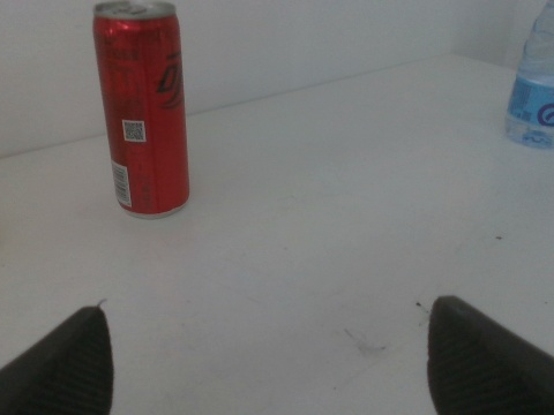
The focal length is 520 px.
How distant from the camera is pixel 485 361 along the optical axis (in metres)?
0.09

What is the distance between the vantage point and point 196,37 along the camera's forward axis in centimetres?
55.6

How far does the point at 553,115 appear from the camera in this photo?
1.594 ft

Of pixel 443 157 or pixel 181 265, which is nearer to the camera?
pixel 181 265

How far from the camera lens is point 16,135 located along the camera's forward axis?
497 millimetres

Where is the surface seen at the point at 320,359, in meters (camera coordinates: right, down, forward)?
(0.023, 0.081, 0.280)

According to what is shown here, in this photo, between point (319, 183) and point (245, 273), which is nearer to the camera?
point (245, 273)

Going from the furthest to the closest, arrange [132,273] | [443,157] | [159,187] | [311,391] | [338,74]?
1. [338,74]
2. [443,157]
3. [159,187]
4. [132,273]
5. [311,391]

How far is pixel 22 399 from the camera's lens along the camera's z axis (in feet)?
0.25

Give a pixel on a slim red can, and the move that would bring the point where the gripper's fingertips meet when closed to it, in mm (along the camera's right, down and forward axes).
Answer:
[142,110], offset (-88, -94, 225)

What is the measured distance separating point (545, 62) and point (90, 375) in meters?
0.49

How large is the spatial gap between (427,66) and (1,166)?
56.6cm

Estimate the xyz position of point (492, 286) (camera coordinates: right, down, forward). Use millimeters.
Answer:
(135, 50, 336)

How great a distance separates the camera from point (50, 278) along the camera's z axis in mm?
336

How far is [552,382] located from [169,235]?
32.3 cm

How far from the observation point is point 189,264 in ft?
1.15

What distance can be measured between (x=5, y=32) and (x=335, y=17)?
0.38 metres

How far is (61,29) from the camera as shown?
1.559 ft
